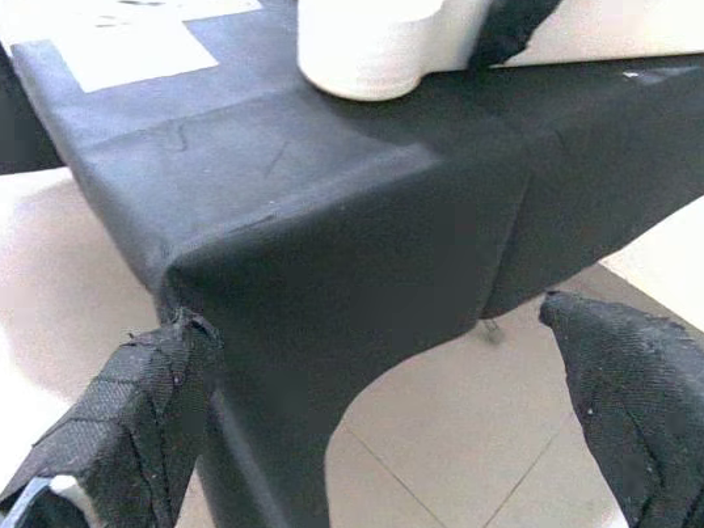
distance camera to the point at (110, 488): 6.3 centimeters.
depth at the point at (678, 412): 6.7 centimeters.
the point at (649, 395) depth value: 7.3 centimeters.
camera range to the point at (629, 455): 7.6 centimeters.
